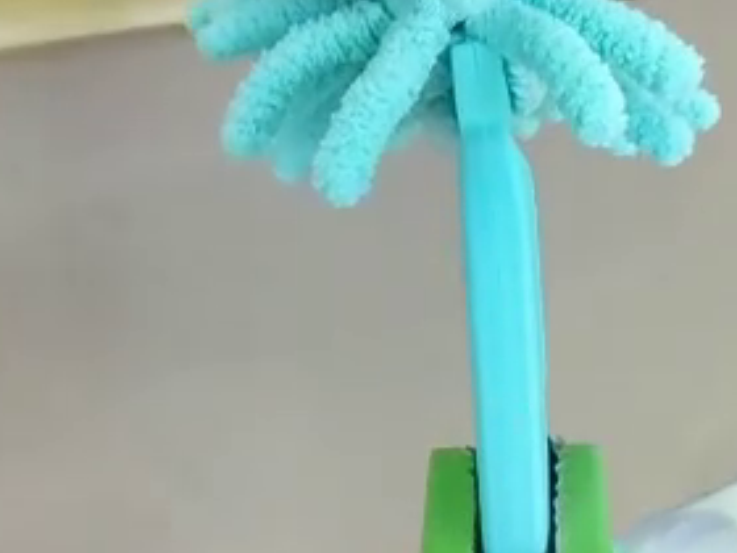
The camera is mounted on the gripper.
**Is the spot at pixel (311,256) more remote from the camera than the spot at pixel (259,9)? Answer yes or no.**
Yes

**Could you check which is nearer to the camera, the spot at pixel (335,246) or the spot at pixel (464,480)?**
The spot at pixel (464,480)

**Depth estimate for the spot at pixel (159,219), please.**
Roughly 0.513 m

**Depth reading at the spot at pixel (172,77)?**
Roughly 0.504 m

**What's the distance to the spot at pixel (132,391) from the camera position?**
Roughly 0.518 m

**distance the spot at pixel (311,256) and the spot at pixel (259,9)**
Roughly 0.415 m

